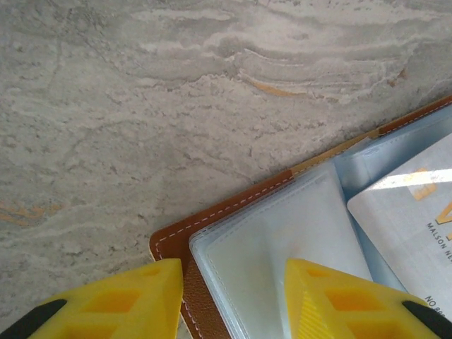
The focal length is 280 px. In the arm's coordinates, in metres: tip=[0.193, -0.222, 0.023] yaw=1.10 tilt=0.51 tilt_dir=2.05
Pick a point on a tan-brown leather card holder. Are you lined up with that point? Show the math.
Tan-brown leather card holder: pixel (168, 243)
Going straight down, the gripper lands at: (233, 274)
Gap right in the image ≈ -0.020 m
Gap up in the image ≈ 0.010 m
Image right, in the arm's axes = (cos(yaw), sin(yaw)) = (cos(1.10), sin(1.10)) = (0.454, 0.891)
Image up, in the arm's axes = (-sin(yaw), cos(yaw)) = (-0.891, 0.454)
Move = gap right × image right + gap up × image up = -0.020 × (0.454, 0.891) + 0.010 × (-0.891, 0.454) = (-0.018, -0.013) m
New position = tip + move = (0.193, -0.222) + (-0.018, -0.013) = (0.175, -0.235) m
Distance to move = √((-0.018)² + (-0.013)²) = 0.022 m
Lined up (within 0.02 m)? 0.022 ≥ 0.02, so no
